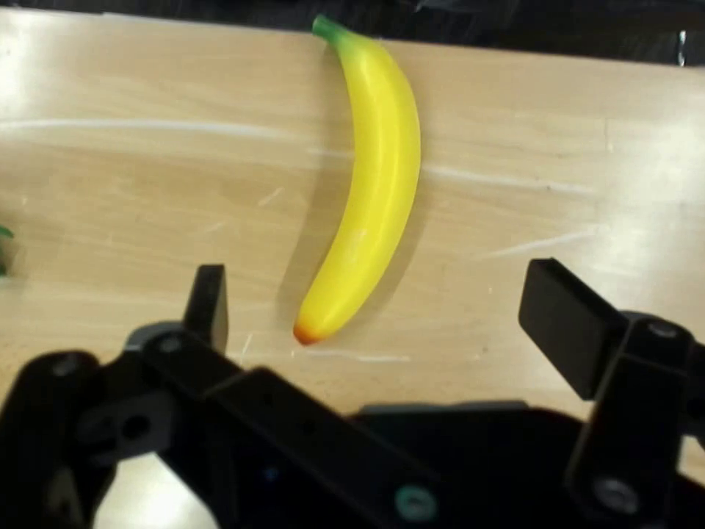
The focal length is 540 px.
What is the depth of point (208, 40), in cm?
32.7
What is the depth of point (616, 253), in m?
0.321
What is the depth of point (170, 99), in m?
0.334
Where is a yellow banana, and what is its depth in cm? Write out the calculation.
Position in the image: (385, 170)
Edges: (352, 316), (370, 39)
Size in the image = sqrt((370 - 352)^2 + (316 - 39)^2) = 278 px
Physical size: about 15.4 cm
Depth = focal length * physical size / size in the image = 540 * 15.4 / 278 = 29.9 cm
